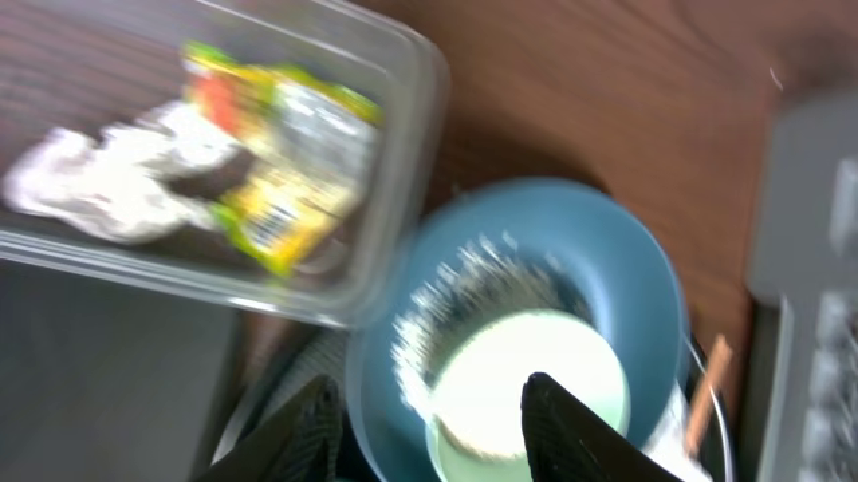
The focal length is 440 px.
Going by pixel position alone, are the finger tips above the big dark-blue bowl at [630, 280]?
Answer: no
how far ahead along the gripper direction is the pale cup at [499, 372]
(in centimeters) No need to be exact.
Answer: about 12 cm
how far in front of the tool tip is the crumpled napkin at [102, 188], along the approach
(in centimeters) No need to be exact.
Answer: about 14 cm
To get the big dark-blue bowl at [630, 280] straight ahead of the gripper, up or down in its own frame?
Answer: down
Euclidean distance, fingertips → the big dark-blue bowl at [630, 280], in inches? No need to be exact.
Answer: about 9 in
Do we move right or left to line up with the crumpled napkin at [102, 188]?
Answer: left
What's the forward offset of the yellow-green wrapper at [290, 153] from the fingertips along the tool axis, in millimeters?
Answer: about 153 mm
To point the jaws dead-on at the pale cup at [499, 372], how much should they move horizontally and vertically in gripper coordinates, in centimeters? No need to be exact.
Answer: right: 4 cm; down: 11 cm
